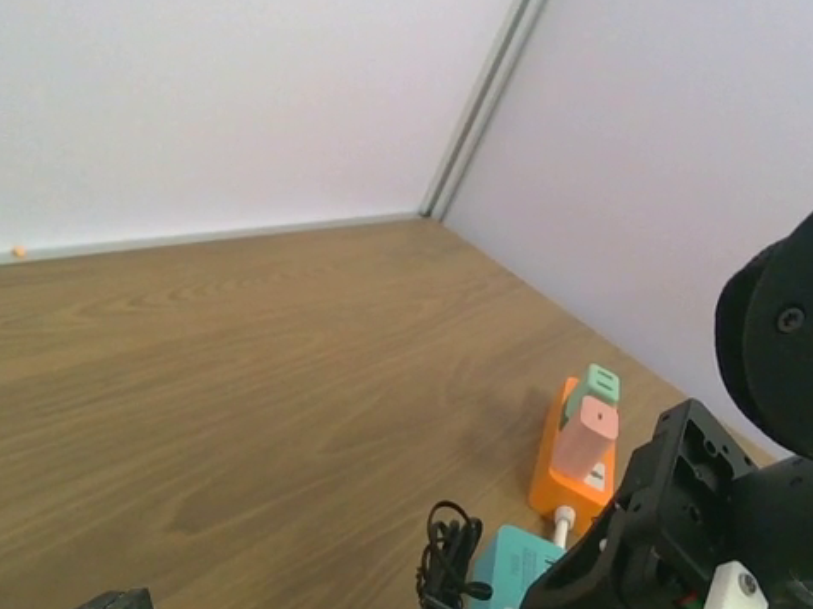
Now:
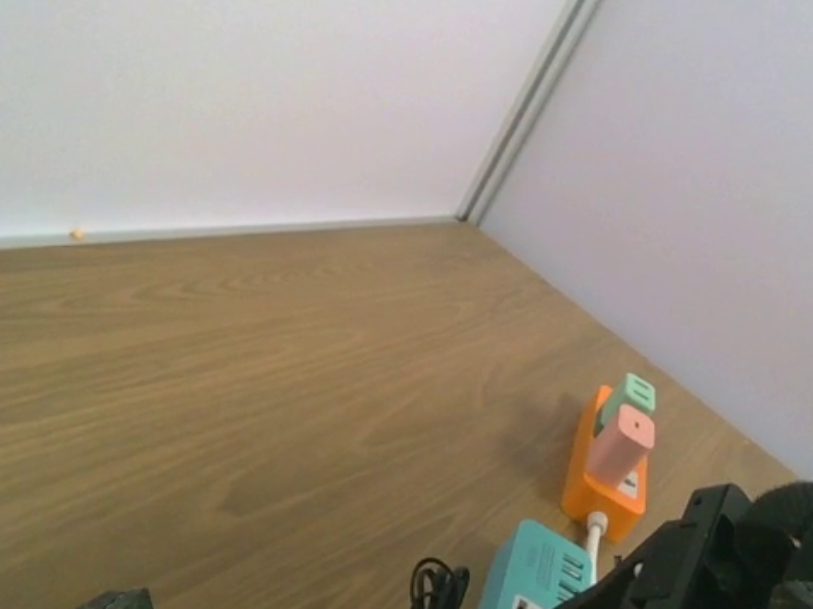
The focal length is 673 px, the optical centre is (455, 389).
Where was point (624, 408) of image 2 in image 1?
[587, 400]
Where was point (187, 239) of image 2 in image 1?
[135, 251]
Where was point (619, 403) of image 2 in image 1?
[582, 395]
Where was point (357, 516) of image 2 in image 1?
[316, 525]
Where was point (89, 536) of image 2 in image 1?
[31, 565]
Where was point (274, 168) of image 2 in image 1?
[224, 173]
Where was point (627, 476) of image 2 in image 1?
[594, 468]
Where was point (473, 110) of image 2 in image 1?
[429, 104]
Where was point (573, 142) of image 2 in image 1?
[531, 132]
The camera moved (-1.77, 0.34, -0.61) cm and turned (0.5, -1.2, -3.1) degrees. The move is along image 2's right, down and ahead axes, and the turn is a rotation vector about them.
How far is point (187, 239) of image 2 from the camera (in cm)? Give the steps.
In image 1: (135, 251)
Lens distortion: small
With the camera's turn undone = (135, 251) rotated by (-0.5, 1.2, 3.1) degrees = (160, 242)
Parallax in x = 160 - 187 = -27 px
Pixels from centre = 160 - 455 = -295 px
Depth = (focal length × move right - pixels from centre × move ahead) / parallax = (673 × (-1.77) - (-295) × (-0.61)) / (-27) = (-1191.21 - 179.95) / (-27) = -1371.16 / (-27) = 50.8 cm
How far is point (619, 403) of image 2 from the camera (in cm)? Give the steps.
In image 1: (582, 395)
Lens distortion: small
With the camera's turn undone = (582, 395) rotated by (-0.5, 1.2, 3.1) degrees = (596, 408)
Parallax in x = 596 - 619 = -23 px
Pixels from centre = 596 - 455 = 141 px
Depth = (focal length × move right - pixels from centre × move ahead) / parallax = (673 × (-1.77) - 141 × (-0.61)) / (-23) = (-1191.21 - (-86.01)) / (-23) = -1105.2 / (-23) = 48.1 cm
